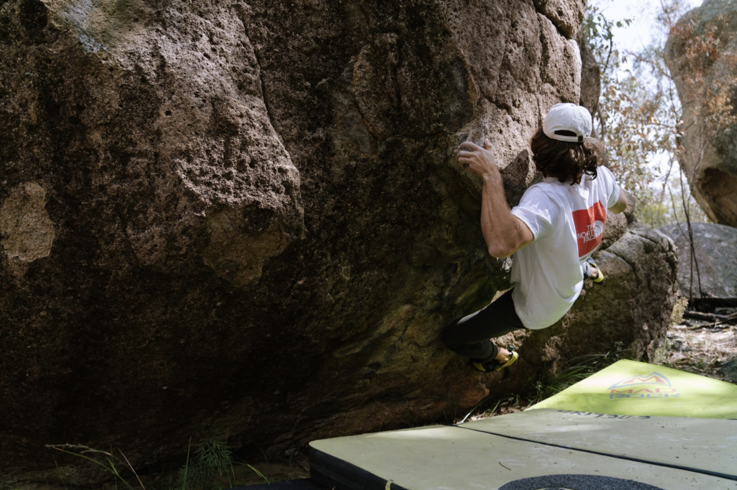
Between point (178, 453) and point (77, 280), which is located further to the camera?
point (178, 453)

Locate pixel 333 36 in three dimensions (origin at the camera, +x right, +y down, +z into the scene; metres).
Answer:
(-0.15, -0.90, 2.39)

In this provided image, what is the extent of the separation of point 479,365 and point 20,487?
2317 mm

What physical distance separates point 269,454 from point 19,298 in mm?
1440

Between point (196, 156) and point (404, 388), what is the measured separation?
1.79 meters

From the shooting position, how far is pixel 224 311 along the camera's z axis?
231 centimetres

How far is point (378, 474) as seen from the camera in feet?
6.97

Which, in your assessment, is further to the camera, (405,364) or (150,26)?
(405,364)

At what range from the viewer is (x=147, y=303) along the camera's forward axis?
2166 millimetres

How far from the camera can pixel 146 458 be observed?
2.55 metres

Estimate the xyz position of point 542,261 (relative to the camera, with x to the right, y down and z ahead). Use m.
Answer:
(0.81, 0.08, 2.56)

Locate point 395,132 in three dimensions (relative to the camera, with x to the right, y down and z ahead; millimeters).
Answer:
(122, -509, 2498)

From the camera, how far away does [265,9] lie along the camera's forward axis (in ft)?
7.48

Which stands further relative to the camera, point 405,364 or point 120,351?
point 405,364

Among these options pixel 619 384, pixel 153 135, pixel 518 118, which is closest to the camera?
pixel 153 135

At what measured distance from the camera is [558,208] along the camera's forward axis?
2475 millimetres

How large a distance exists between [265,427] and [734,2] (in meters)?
10.3

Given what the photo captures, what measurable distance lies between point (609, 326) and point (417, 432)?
1940mm

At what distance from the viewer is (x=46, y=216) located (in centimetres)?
198

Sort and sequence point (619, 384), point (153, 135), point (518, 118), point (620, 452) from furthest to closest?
1. point (619, 384)
2. point (518, 118)
3. point (620, 452)
4. point (153, 135)

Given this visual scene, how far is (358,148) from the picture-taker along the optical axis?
2455 millimetres

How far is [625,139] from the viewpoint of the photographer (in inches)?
328

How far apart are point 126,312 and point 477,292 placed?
72.6 inches
